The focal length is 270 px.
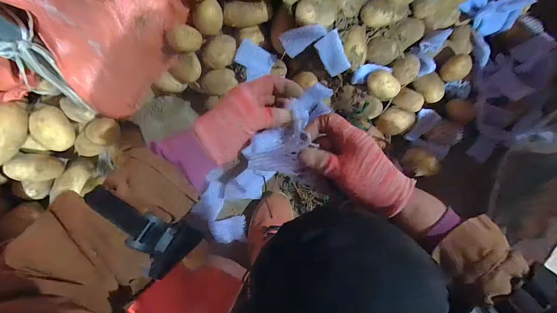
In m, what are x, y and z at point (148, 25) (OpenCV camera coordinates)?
(-0.243, -0.246, 0.502)

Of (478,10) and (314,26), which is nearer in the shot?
(314,26)

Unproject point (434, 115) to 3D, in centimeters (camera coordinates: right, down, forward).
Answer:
(38.0, -10.1, 65.2)

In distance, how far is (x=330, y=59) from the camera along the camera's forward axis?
1.972ft

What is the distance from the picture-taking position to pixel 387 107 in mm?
670

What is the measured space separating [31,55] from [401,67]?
2.317ft

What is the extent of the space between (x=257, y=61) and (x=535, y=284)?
22.07 inches

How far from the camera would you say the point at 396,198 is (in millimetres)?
276

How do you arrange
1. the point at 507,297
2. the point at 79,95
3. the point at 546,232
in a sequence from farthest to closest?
the point at 546,232 → the point at 79,95 → the point at 507,297

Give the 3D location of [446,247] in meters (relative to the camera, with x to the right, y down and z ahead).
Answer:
(0.159, 0.086, 0.255)

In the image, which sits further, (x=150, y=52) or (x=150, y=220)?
(x=150, y=52)

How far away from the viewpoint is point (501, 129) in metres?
0.683

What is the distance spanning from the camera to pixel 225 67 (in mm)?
593

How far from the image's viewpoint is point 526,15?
72.9 cm

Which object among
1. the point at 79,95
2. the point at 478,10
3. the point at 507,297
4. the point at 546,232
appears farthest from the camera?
the point at 478,10

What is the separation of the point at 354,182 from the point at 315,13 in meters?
0.396

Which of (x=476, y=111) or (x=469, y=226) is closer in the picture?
(x=469, y=226)

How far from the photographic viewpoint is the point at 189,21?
0.527 meters

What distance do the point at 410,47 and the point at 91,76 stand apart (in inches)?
26.95

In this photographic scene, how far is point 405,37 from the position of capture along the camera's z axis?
596 millimetres

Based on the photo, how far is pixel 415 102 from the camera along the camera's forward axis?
0.645 metres

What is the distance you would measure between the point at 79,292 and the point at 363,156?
11.20 inches

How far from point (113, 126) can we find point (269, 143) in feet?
1.252
